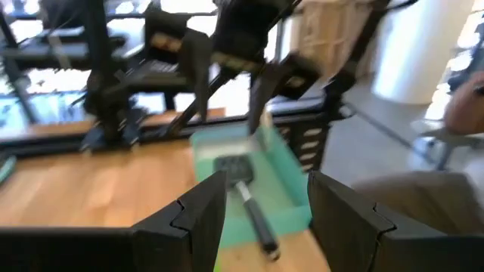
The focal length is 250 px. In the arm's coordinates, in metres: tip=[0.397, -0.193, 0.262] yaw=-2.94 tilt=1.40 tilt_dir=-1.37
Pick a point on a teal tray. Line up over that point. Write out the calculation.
Teal tray: at (287, 174)
Where the gripper would land: below the image
Gap right in the image: about 0.085 m
Gap up in the image: about 0.308 m
Image right, in the arm's axes = (cos(yaw), sin(yaw)) = (cos(-2.94), sin(-2.94)) = (-0.980, -0.200)
Image up, in the arm's axes = (-sin(yaw), cos(yaw)) = (0.200, -0.980)
Move = gap right * image right + gap up * image up = 0.085 * (-0.980, -0.200) + 0.308 * (0.200, -0.980) = (-0.022, -0.319) m
New position = tip + move = (0.397, -0.193) + (-0.022, -0.319) = (0.375, -0.512) m
Length of the move = sqrt((-0.022)^2 + (-0.319)^2) = 0.320 m
Lined up to begin with (within 0.02 m)? 0.320 >= 0.02, so no
